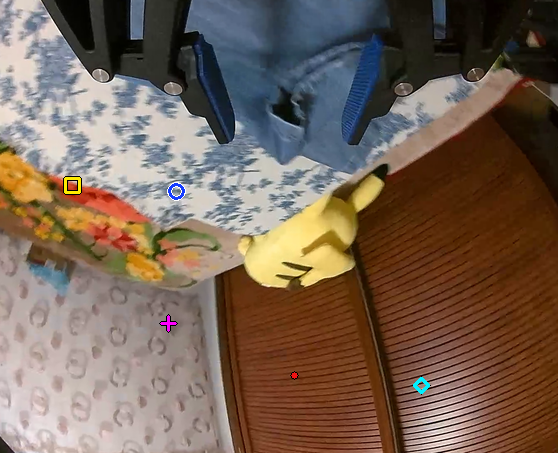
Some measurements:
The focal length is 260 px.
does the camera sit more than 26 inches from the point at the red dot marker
Yes
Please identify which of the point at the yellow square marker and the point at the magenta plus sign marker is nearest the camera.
point at the yellow square marker
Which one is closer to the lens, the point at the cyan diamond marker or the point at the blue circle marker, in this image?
point at the blue circle marker
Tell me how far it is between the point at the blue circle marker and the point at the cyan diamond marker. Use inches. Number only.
30.5
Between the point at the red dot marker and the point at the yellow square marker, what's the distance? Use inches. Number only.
39.6
